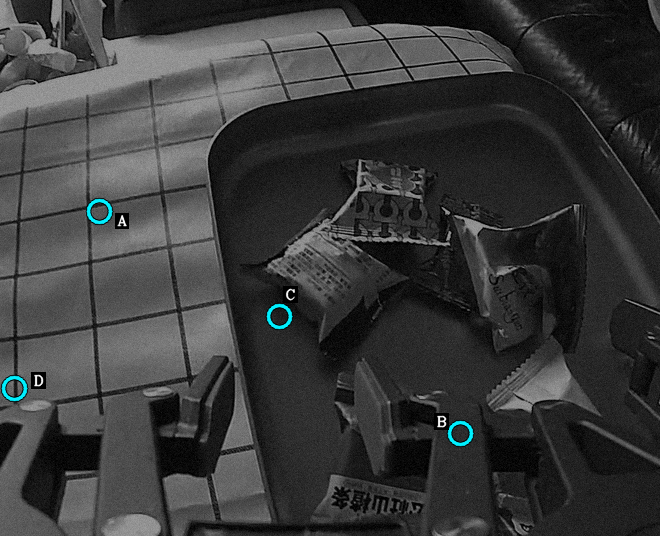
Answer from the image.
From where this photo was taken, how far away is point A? Approx. 27.3 centimetres
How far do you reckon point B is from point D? Approx. 20.9 centimetres
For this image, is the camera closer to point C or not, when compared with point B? No
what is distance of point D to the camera Approx. 21.8 centimetres
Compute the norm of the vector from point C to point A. Approx. 11.3 centimetres
